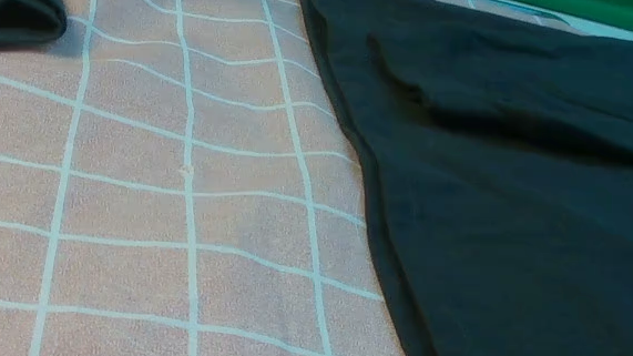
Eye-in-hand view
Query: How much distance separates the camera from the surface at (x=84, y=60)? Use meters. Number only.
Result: 0.438
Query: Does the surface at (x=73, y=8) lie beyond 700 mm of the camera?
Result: No
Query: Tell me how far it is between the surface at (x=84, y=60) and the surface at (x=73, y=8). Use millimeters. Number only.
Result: 49
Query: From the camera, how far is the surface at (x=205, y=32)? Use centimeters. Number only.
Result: 49.7
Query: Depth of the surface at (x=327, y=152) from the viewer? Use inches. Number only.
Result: 17.3
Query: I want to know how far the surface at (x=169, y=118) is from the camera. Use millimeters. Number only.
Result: 420
